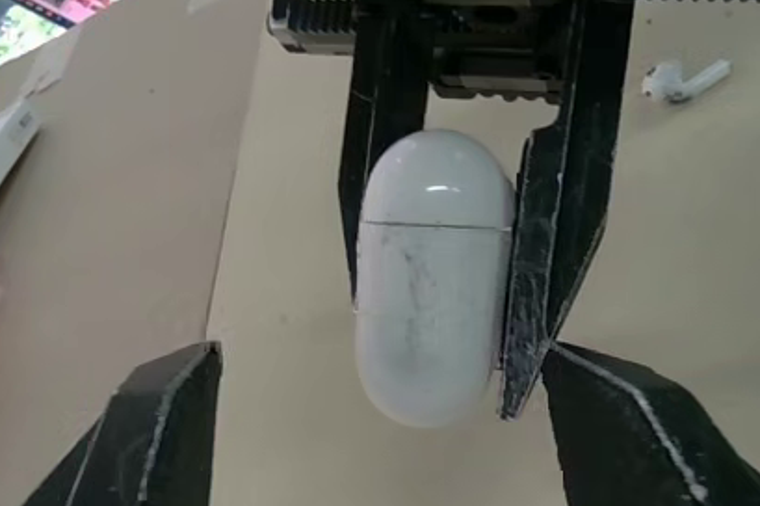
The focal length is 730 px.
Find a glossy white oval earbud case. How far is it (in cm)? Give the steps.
Location: (439, 205)
Edge pixels: (414, 424), (446, 130)
Size in pixels = sqrt((446 - 414)**2 + (424 - 130)**2) = 296 px
Physical size ~ 4.8 cm
Distance from the camera = focal length * physical size / size in pixels = 730 * 4.8 / 296 = 11.8 cm
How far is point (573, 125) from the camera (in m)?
0.13
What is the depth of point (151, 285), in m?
0.36
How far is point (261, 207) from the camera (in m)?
0.35
